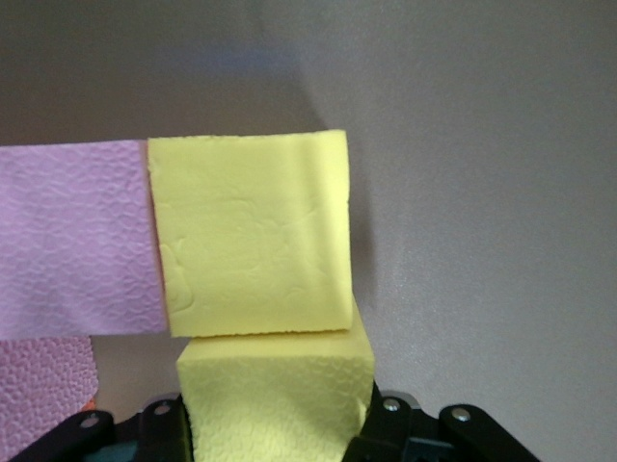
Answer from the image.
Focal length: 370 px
If the hand sits mid-frame, which side of it, left or right, has less room to spare because of the pale pink block at (80, 264)?
1: left
2: right

1

The pale pink block at (80, 264) sits toward which compass direction, west or east, if this photo was taken with the camera level and looking south?
1: west
2: east

2

